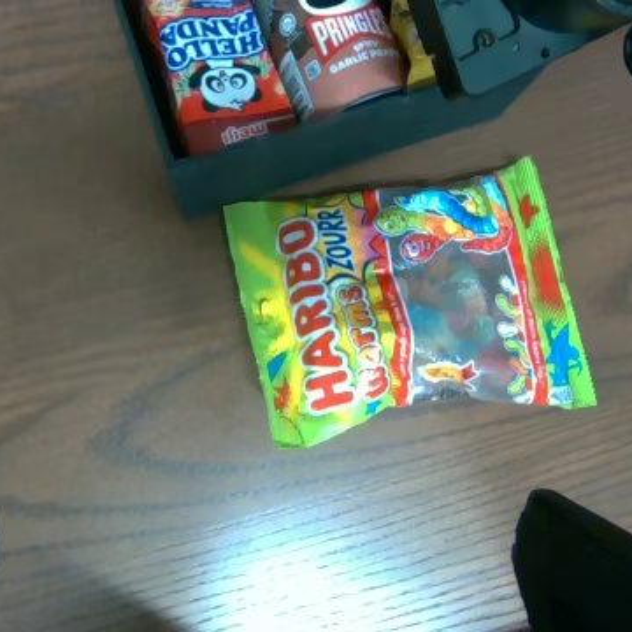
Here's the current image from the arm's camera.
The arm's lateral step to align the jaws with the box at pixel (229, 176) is 1.1 cm left.
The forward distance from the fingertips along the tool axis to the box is 22.1 cm.
